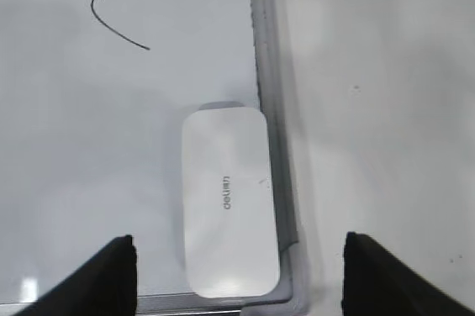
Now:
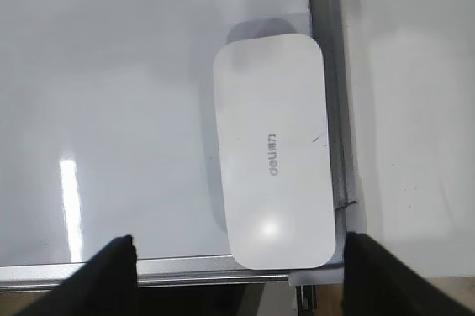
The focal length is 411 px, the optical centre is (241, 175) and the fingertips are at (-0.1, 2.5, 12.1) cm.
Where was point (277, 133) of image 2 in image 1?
[230, 175]
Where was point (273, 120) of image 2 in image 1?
[228, 166]
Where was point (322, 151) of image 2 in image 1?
[266, 191]
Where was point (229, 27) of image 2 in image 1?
[195, 107]
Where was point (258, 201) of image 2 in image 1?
[213, 233]
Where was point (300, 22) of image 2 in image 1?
[251, 103]
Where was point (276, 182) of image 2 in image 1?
[229, 217]
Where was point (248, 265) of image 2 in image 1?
[202, 294]
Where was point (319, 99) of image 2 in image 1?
[264, 151]
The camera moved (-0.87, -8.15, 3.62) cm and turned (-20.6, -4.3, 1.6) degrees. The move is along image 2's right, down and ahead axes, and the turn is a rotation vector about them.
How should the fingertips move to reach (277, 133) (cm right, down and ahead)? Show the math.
Match in image 1: (230, 175)
Lens distortion: small
With the camera's turn undone = (230, 175) rotated by (20.6, 4.3, -1.6) degrees = (259, 20)
Disparity in y = 20 - 133 = -113 px
Pixels from centre = 20 - 175 = -155 px
Depth = (focal length × move down - pixels from centre × move ahead) / disparity = (411 × (-8.15) - (-155) × 3.62) / (-113) = (-3349.65 - (-561.1)) / (-113) = -2788.55 / (-113) = 24.7 cm
Right of the camera = (x - centre x) × depth / focal length = (277 - 241) × 24.7 / 411 = 2.2 cm
Down from the camera = (y - centre y) × depth / focal length = (133 - 175) × 24.7 / 411 = -2.5 cm
Offset = (right, down, depth) - fingertips = (2.2, -2.5, 24.7) - (-0.1, 2.5, 12.1) = (2.3, -5.0, 12.6) cm
If I closed now, would that point be between the fingertips? no
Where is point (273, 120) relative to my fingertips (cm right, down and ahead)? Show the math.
Match in image 1: (228, 166)
Lens distortion: small
With the camera's turn undone = (228, 166) rotated by (20.6, 4.3, -1.6) degrees = (257, 10)
Disparity in y = 10 - 120 = -110 px
Pixels from centre = 10 - 175 = -165 px
Depth = (focal length × move down - pixels from centre × move ahead) / disparity = (411 × (-8.15) - (-165) × 3.62) / (-110) = (-3349.65 - (-597.3)) / (-110) = -2752.35 / (-110) = 25.0 cm
Right of the camera = (x - centre x) × depth / focal length = (273 - 241) × 25.0 / 411 = 1.9 cm
Down from the camera = (y - centre y) × depth / focal length = (120 - 175) × 25.0 / 411 = -3.3 cm
Offset = (right, down, depth) - fingertips = (1.9, -3.3, 25.0) - (-0.1, 2.5, 12.1) = (2.0, -5.8, 12.9) cm
If I closed now, would that point be between the fingertips? no
